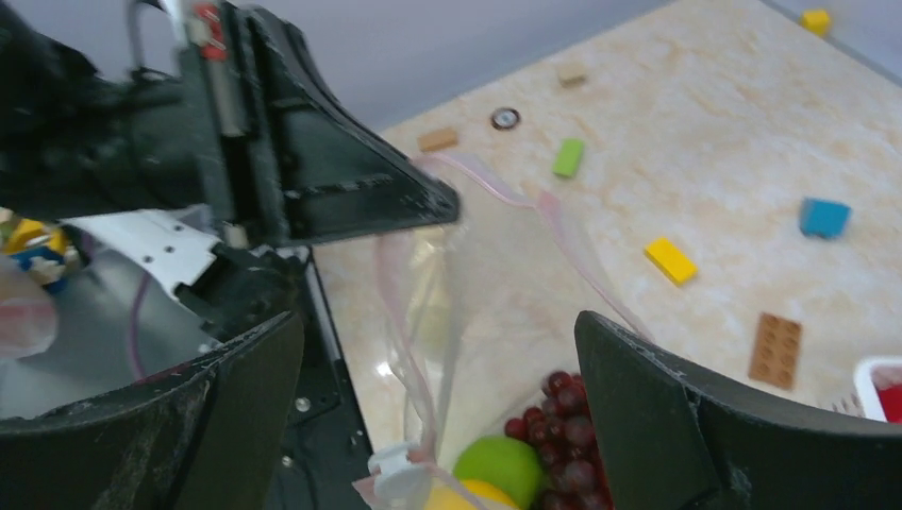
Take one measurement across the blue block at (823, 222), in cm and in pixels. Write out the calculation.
Actual size ≈ 3.6 cm
Edges: (821, 237), (827, 201)
Size in the image = √((827 - 821)² + (237 - 201)²) = 36 px
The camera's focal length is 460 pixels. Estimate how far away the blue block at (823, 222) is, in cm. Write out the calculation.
Depth = focal length · actual size / size in the image = 460 · 3.6 / 36 = 46.0 cm
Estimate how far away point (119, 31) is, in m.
0.492
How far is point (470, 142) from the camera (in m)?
0.609
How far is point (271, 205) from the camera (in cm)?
19.9
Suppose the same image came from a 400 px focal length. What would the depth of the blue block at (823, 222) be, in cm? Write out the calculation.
Depth = focal length · actual size / size in the image = 400 · 3.6 / 36 = 40.0 cm
